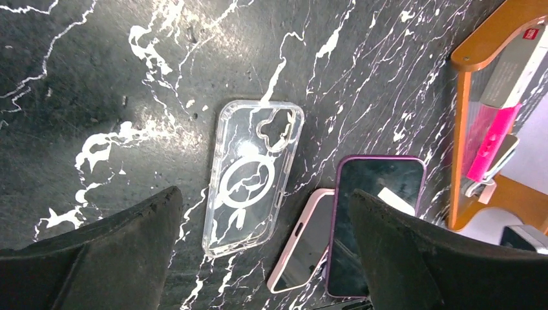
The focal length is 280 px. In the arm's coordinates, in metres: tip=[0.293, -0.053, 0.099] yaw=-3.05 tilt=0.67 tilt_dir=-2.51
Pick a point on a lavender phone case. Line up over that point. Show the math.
Lavender phone case: pixel (353, 157)
Where the gripper would land: (203, 133)
Gap right in the picture ~ 0.095 m
Gap up in the picture ~ -0.022 m
Picture right, in the arm's axes = (cos(yaw), sin(yaw)) = (cos(-3.05), sin(-3.05)) = (-0.996, -0.091)
Picture up, in the arm's axes = (-sin(yaw), cos(yaw)) = (0.091, -0.996)
Move = gap right * picture right + gap up * picture up = 0.095 * (-0.996, -0.091) + (-0.022) * (0.091, -0.996) = (-0.097, 0.013) m
Goal = tip + move = (0.293, -0.053) + (-0.097, 0.013) = (0.196, -0.040) m
Distance to move = sqrt((-0.097)**2 + 0.013**2) = 0.098 m
Lined up before the move (within 0.02 m)? 0.098 >= 0.02, so no
